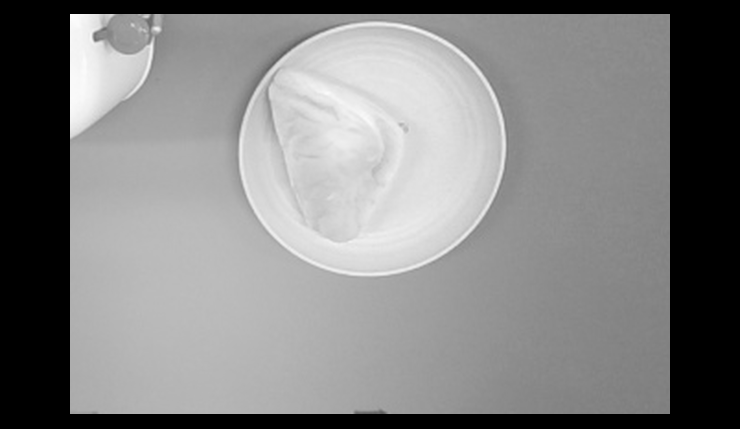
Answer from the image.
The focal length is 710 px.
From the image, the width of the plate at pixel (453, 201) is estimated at 20.3 centimetres.
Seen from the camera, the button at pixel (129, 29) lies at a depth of 39.6 centimetres.
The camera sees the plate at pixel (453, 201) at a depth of 55.7 centimetres.
